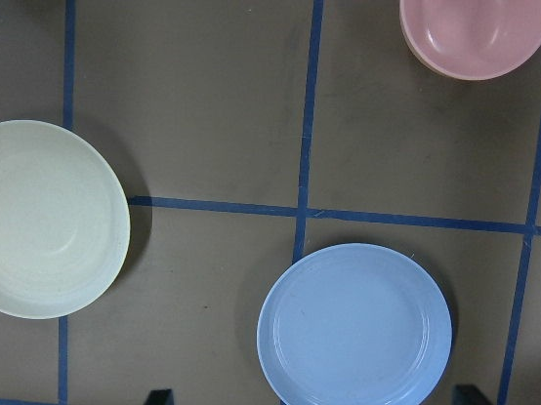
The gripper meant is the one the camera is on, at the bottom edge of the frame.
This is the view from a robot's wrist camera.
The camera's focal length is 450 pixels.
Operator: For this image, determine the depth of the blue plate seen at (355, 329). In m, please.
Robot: approximately 0.485 m
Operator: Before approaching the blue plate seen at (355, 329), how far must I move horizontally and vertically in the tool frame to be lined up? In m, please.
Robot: right 0.072 m, down 0.080 m
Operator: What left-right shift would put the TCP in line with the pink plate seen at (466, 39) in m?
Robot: right 0.171 m
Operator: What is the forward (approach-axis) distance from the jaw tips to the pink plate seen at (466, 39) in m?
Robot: approximately 0.305 m
